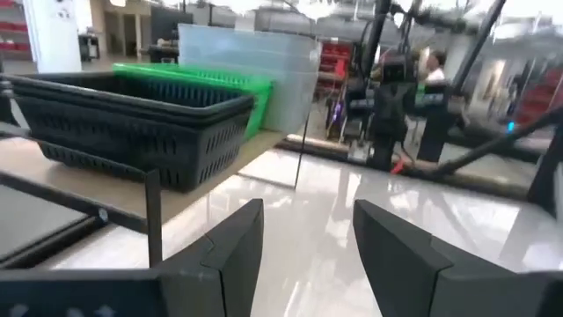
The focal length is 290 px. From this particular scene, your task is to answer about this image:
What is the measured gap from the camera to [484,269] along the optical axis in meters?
0.057

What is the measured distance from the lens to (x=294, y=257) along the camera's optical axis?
35.1 centimetres

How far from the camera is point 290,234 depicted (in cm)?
39.2

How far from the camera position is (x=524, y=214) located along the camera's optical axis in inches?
19.88

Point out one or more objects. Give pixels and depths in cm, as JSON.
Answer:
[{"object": "black baskets", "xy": [132, 123], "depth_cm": 20.1}]

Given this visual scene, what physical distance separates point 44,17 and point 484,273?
310.2cm

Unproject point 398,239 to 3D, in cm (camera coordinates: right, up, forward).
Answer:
(2.9, -2.0, 7.3)

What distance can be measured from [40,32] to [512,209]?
306.6 centimetres

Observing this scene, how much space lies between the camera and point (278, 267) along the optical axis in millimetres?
333

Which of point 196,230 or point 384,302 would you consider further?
point 196,230

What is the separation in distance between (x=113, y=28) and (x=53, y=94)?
3.561m

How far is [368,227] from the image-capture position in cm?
9.1

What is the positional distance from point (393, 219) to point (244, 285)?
47mm

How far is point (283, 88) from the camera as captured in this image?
420 millimetres

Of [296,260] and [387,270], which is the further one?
[296,260]

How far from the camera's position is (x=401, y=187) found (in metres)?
0.553

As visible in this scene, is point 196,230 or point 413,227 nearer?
point 413,227

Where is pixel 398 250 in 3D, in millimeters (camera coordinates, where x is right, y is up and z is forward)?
(29, -23, 72)
